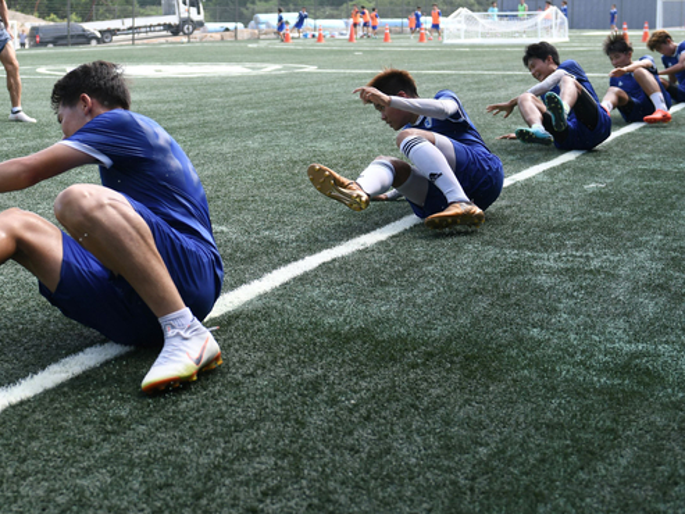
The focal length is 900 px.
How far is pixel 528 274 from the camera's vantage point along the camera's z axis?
385 cm

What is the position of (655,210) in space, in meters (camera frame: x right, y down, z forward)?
(1.74, -0.26, 5.12)

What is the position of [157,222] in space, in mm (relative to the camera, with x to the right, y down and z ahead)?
(-566, -104, 2724)

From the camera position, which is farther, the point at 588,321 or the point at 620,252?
the point at 620,252

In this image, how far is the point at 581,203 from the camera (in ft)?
17.5

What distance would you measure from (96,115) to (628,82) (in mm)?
7837

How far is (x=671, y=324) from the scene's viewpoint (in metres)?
3.22

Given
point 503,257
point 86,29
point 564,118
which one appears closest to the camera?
point 503,257

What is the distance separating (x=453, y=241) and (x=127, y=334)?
2.05m

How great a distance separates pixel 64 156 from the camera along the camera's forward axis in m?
2.58

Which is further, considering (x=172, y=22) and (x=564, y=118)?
(x=172, y=22)

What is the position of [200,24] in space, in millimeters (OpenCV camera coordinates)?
(-7109, -11674, 44711)

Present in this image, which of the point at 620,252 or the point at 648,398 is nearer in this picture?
the point at 648,398

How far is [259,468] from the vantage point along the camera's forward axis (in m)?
2.11

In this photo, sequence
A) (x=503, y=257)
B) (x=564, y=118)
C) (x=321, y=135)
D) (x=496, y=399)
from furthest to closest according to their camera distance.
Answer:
(x=321, y=135), (x=564, y=118), (x=503, y=257), (x=496, y=399)

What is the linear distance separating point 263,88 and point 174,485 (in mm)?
11773

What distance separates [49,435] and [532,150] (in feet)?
19.1

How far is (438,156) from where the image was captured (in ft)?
15.0

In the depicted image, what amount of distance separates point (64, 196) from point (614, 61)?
8.22 metres

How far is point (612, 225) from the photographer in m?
4.77

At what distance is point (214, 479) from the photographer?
2.07m

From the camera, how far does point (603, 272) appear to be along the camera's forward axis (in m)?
3.87

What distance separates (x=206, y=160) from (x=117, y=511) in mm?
5154
